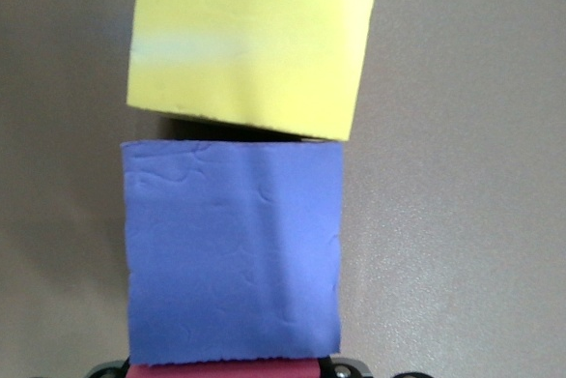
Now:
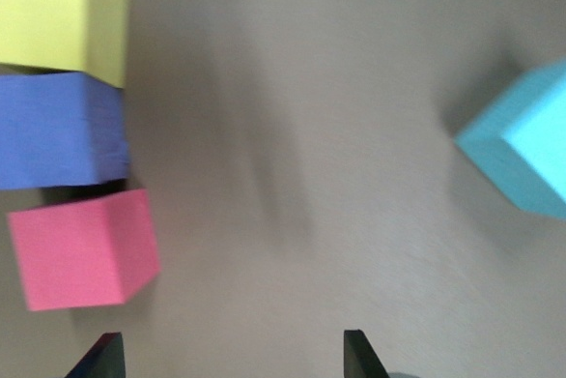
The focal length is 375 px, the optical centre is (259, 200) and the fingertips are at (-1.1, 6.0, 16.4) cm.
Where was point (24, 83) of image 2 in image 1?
[230, 157]
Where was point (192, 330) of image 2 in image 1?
out of view
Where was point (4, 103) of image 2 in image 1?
[178, 197]
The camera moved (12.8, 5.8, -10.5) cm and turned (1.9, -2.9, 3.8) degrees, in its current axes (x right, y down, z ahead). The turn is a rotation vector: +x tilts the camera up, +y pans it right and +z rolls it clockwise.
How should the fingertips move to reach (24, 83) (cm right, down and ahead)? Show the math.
Same point in image 1: (230, 157)
Lens distortion: small
With the camera's turn undone = (230, 157) rotated by (-1.9, 2.9, -3.8) degrees = (247, 171)
Disparity in x = 247 - 24 = 223 px
Pixels from centre = 247 - 259 = -12 px
Depth = (focal length × move right - pixels from centre × move ahead) / disparity = (375 × 12.8 - (-12) × (-10.5)) / 223 = (4800 - 126) / 223 = 4674 / 223 = 21.0 cm
Right of the camera = (x - centre x) × depth / focal length = (24 - 259) × 21.0 / 375 = -13.2 cm
Down from the camera = (y - centre y) × depth / focal length = (83 - 200) × 21.0 / 375 = -6.6 cm
From the fingertips = (right, down, depth) - fingertips = (-13.2, -6.6, 21.0) - (-1.1, 6.0, 16.4) = (-12.1, -12.6, 4.6) cm
Between the fingers? no
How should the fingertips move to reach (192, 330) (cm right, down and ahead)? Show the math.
Same point in image 1: out of view, so can't triangulate
Estimated depth ≈ 27.0 cm
Right of the camera = (x - centre x) × depth / focal length = (192 - 259) × 27.0 / 375 = -4.8 cm
Down from the camera = (y - centre y) × depth / focal length = (330 - 200) × 27.0 / 375 = 9.4 cm
From the fingertips = (right, down, depth) - fingertips = (-4.8, 9.4, 27.0) - (-1.1, 6.0, 16.4) = (-3.7, 3.4, 10.6) cm
Between the fingers? no
